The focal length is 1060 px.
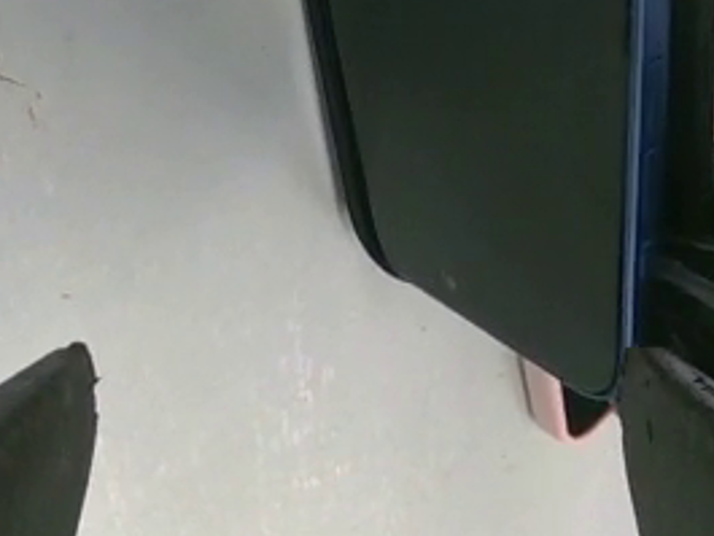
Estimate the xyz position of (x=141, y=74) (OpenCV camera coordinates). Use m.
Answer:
(-0.035, -0.032, 0.172)

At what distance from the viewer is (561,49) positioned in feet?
0.48

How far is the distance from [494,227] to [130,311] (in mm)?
68

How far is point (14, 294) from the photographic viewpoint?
175 millimetres

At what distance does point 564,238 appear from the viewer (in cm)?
16.8

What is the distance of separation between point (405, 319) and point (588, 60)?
4.54 inches

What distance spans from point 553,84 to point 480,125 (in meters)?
0.02

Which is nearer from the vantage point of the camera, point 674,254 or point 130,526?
point 674,254

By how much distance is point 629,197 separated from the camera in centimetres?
15.2

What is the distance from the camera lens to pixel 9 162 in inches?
6.44

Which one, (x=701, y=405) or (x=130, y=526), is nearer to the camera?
(x=701, y=405)

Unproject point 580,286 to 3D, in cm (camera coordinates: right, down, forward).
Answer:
(3.6, 0.3, 17.1)

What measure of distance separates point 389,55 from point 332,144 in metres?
0.03

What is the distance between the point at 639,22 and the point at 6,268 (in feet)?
0.34

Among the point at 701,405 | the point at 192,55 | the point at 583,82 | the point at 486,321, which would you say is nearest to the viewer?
the point at 701,405

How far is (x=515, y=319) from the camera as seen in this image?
191 mm

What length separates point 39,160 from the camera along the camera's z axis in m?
0.17

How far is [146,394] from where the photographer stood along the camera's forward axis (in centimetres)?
20.5

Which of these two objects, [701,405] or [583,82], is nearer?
[701,405]

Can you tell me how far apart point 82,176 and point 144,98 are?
0.65 inches

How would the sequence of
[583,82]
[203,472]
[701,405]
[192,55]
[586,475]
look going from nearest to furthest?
[701,405]
[583,82]
[192,55]
[203,472]
[586,475]

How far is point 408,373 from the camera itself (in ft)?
0.85

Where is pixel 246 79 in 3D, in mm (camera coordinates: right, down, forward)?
(-20, -34, 188)
